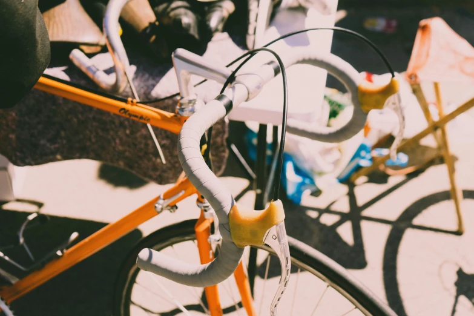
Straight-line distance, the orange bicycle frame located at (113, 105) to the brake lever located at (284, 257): 468 millimeters.
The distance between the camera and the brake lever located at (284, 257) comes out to 678 millimeters.
